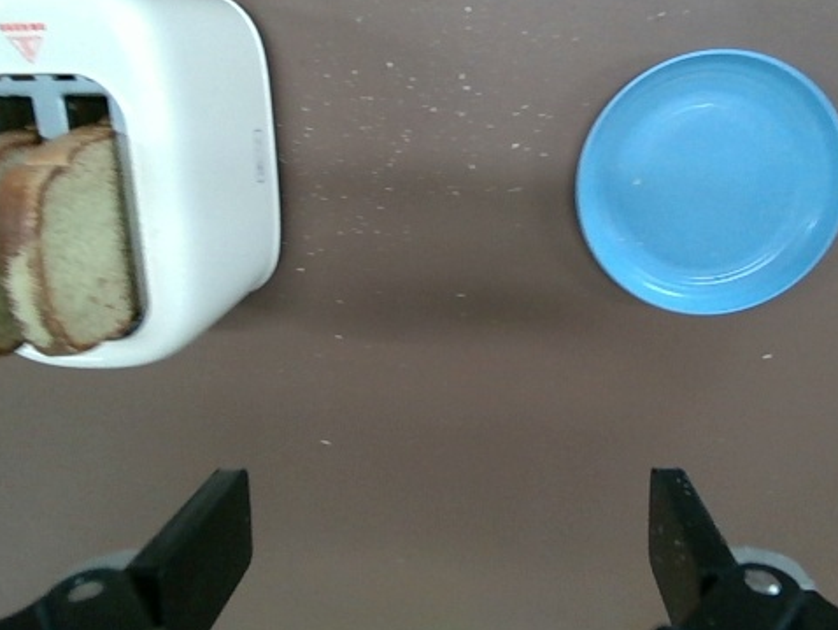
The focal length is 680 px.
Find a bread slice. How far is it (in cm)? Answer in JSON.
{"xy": [62, 211], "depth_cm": 32.0}
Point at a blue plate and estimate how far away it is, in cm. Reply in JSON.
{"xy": [712, 188], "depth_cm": 51.3}
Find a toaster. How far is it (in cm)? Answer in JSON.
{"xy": [51, 51], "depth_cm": 34.7}
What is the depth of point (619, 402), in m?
0.570
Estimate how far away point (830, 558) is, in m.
0.606
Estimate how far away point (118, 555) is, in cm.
62.5
